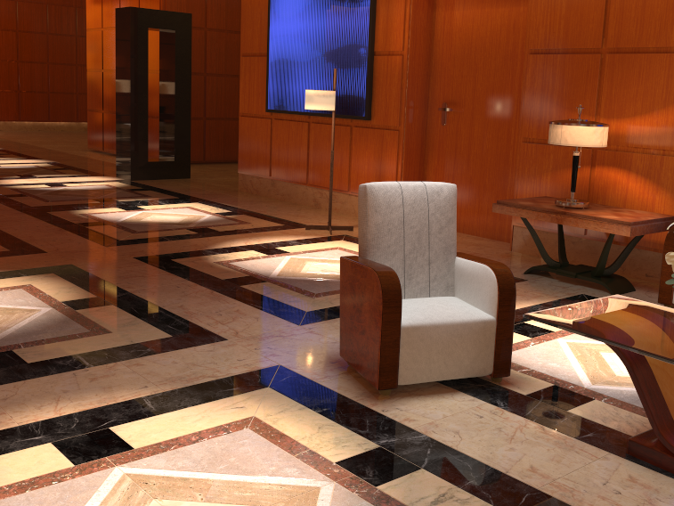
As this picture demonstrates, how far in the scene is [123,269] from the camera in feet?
20.2

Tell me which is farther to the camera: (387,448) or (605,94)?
(605,94)

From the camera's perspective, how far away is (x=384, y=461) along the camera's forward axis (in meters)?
3.11

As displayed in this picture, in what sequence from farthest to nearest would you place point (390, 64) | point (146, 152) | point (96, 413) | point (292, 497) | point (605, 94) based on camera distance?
1. point (146, 152)
2. point (390, 64)
3. point (605, 94)
4. point (96, 413)
5. point (292, 497)

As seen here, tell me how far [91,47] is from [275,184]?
766 cm

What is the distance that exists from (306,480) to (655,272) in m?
4.42

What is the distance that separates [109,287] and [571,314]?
3390 mm

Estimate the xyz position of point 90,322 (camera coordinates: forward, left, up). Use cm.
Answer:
(479, 147, -41)

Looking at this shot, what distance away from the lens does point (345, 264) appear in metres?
4.07

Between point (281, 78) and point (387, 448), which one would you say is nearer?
point (387, 448)

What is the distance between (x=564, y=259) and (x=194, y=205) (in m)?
4.82

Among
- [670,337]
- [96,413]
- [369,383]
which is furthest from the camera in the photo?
[369,383]

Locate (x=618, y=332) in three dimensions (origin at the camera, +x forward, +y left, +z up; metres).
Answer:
(3.23, -1.16, -0.33)

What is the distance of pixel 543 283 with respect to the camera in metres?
6.20

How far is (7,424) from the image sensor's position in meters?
3.35

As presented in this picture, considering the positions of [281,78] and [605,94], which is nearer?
[605,94]

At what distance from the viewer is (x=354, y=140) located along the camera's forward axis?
9.02 meters

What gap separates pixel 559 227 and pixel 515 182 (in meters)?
0.94

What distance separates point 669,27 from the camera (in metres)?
6.00

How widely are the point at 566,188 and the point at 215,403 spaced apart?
171 inches

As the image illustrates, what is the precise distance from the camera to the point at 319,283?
5.94m

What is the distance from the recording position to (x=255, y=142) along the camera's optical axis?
10.6 metres

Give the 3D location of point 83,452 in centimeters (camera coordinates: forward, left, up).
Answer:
(312, 98, -77)
